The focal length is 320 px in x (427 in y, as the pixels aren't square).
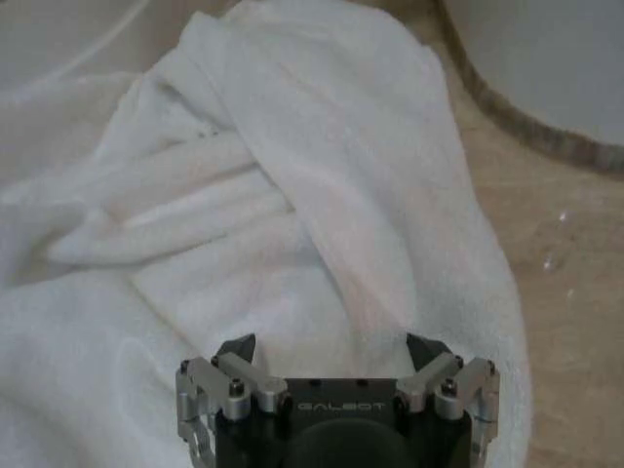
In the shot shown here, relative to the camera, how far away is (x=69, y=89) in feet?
1.213

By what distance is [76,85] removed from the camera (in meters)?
0.376

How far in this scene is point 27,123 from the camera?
1.110 ft

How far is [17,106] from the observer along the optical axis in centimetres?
33.7
